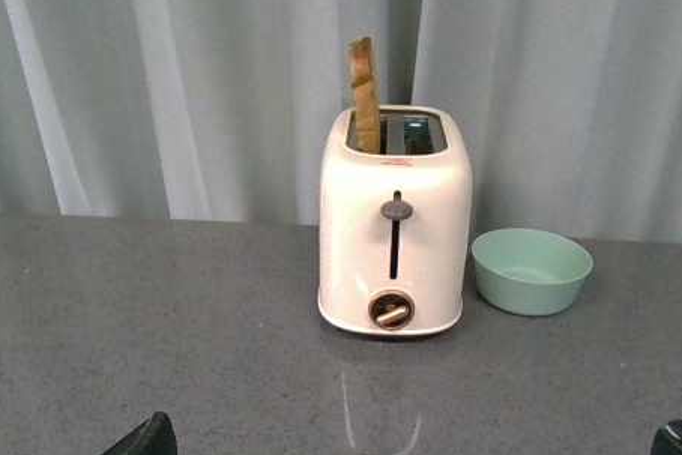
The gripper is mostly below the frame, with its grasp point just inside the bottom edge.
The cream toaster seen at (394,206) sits 38 centimeters from the gripper's fingertips.
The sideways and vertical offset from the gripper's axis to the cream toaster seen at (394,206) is 2 centimeters to the right and 9 centimeters down.
